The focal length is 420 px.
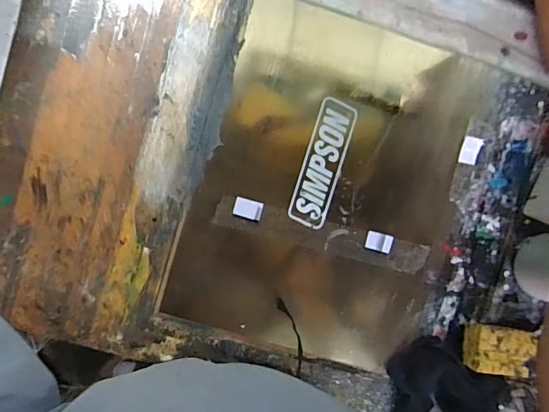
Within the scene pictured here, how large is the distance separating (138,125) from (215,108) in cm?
12.0

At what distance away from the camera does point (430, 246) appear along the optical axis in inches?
27.27

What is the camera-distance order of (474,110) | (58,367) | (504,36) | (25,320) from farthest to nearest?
(58,367) → (474,110) → (25,320) → (504,36)

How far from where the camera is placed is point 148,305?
64.3 centimetres

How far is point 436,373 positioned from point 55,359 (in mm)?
1016

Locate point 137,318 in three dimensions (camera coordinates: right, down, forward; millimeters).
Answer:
(-215, 177, 641)

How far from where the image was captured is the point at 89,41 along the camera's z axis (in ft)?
2.077

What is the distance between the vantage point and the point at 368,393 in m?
0.688

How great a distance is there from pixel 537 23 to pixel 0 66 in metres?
0.659

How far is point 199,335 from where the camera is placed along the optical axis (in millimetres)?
652

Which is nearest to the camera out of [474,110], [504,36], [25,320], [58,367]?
[504,36]

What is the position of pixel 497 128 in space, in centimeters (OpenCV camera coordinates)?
(34.5, -11.8, 69.9)

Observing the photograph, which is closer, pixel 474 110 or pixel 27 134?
pixel 27 134

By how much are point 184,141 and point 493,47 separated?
449 millimetres

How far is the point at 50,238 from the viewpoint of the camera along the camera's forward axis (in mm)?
622

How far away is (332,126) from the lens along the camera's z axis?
668mm

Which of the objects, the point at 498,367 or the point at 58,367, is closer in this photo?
the point at 498,367

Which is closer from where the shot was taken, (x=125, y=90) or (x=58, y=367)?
(x=125, y=90)

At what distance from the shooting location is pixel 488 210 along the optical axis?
2.296ft

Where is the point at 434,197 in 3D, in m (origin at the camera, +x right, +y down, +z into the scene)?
(0.251, -0.012, 0.694)

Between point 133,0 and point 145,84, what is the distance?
0.123 metres

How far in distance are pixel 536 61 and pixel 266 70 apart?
3.673 ft

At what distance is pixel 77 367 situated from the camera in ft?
3.967
